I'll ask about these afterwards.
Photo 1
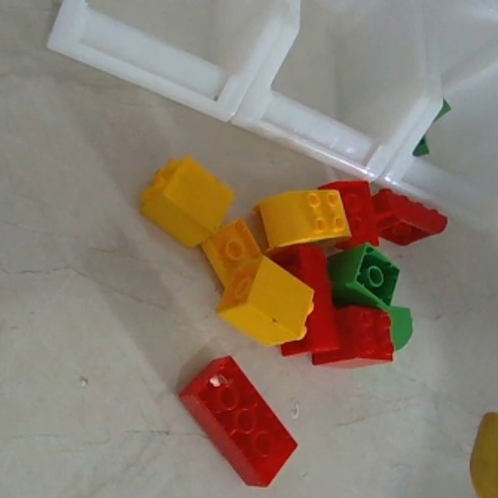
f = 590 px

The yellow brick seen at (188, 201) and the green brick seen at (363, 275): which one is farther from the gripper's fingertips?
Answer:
the green brick
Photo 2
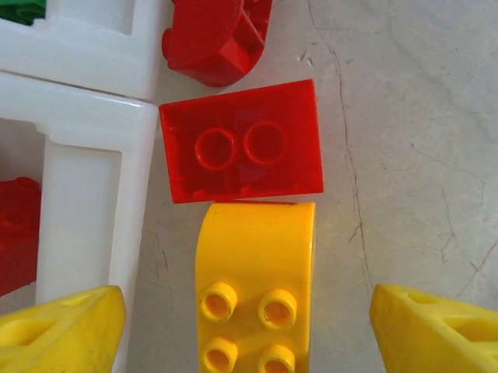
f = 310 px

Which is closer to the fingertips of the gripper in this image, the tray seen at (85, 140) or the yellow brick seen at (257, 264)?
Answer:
the yellow brick
